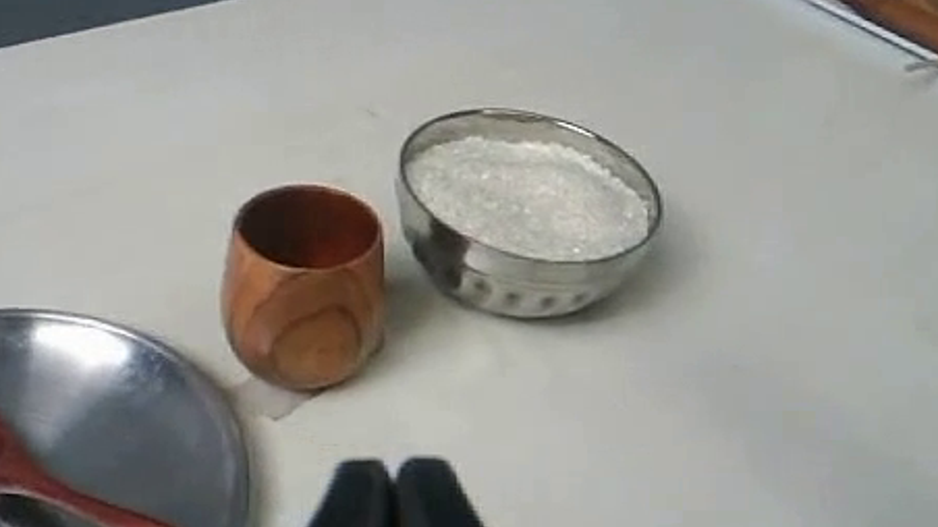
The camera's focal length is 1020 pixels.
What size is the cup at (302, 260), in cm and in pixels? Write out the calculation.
Actual span ≈ 9.6 cm
Endpoints: (302, 185), (302, 389)
Span in pixels = 389 − 185 = 204 px
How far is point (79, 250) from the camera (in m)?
0.540
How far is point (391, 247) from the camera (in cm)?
57.5
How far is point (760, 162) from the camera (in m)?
0.704
